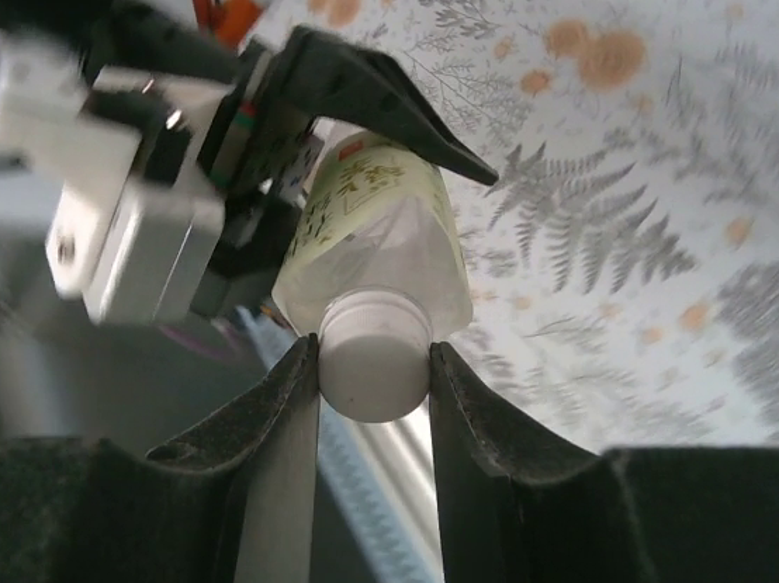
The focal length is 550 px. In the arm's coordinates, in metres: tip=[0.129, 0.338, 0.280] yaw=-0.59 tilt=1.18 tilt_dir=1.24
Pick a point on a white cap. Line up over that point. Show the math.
White cap: pixel (374, 365)
Where the gripper would land: (597, 386)
Error right in the picture ≈ 0.015 m (as if seen from straight overhead; perspective puts the point's pixel left of the landing spot)
Error up in the picture ≈ -0.007 m (as if seen from straight overhead; perspective puts the point's pixel above the landing spot)
Picture right, in the arm's axes = (cos(yaw), sin(yaw)) = (cos(-0.59), sin(-0.59)) = (0.831, -0.556)
Picture up, in the arm's axes = (-sin(yaw), cos(yaw)) = (0.556, 0.831)
Move = error right · picture right + error up · picture up = 0.015 · (0.831, -0.556) + (-0.007) · (0.556, 0.831) = (0.009, -0.014) m
Target = tip + move = (0.129, 0.338) + (0.009, -0.014) = (0.138, 0.324) m
Distance to move = √(0.009² + (-0.014)²) = 0.017 m
Already lined up (within 0.02 m)? 0.017 < 0.02, so yes
